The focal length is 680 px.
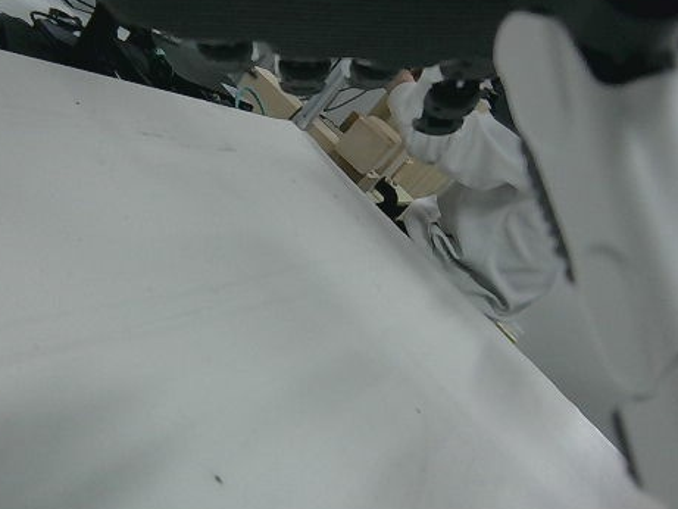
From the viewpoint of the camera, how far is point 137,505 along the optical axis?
0.423 m

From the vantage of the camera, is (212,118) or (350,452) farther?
(212,118)

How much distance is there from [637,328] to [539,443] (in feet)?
3.369

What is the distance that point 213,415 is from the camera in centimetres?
54.1

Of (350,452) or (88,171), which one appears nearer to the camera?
(350,452)

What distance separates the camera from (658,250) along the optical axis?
8.1cm

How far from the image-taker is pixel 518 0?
0.277ft

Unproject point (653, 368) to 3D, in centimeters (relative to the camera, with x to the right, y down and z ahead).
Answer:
(3.9, 1.4, 8.6)

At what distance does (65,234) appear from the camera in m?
0.578

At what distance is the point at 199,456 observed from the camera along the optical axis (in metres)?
0.495

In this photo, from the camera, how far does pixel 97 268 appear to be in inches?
22.64

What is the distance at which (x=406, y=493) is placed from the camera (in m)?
0.663

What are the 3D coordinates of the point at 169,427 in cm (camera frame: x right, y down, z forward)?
(-12.3, 12.5, 49.5)

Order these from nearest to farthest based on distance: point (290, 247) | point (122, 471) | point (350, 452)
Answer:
point (122, 471) → point (350, 452) → point (290, 247)

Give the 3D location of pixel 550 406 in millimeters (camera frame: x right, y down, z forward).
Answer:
(372, 267, 1228)

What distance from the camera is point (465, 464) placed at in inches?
31.68

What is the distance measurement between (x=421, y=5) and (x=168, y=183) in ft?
2.452

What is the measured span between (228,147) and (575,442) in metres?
0.755

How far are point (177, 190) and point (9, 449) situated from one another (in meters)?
0.460

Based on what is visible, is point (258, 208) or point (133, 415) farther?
point (258, 208)

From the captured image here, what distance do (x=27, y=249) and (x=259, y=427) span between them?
0.237 meters

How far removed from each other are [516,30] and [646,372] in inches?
1.80

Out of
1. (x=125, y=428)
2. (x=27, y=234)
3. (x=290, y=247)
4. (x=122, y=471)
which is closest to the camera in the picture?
(x=122, y=471)
